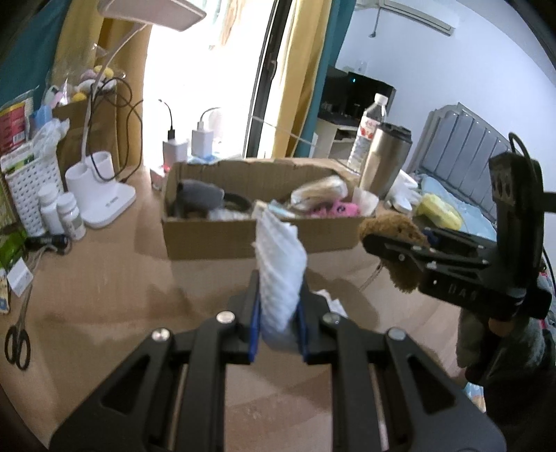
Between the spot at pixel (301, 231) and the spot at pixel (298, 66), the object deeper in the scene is the spot at pixel (298, 66).
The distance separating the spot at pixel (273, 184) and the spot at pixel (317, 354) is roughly 0.286 meters.
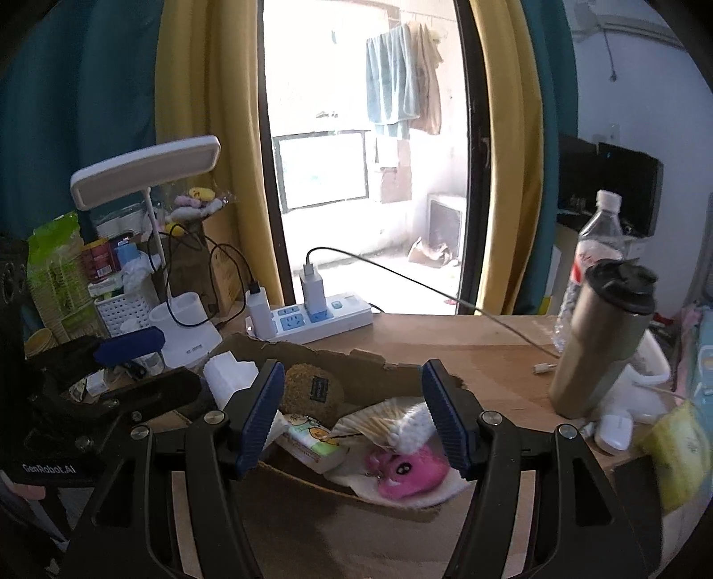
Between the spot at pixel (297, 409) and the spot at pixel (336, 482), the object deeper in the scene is the spot at pixel (297, 409).
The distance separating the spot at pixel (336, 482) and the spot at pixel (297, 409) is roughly 0.078 meters.
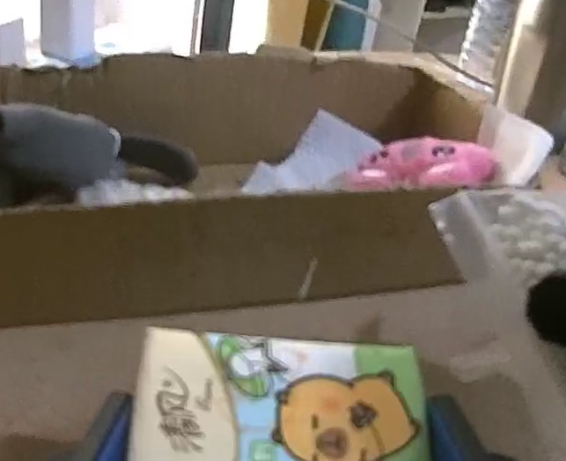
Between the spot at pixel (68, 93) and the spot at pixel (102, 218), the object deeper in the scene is the spot at pixel (68, 93).
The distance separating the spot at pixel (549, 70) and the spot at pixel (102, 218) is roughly 0.353 meters.
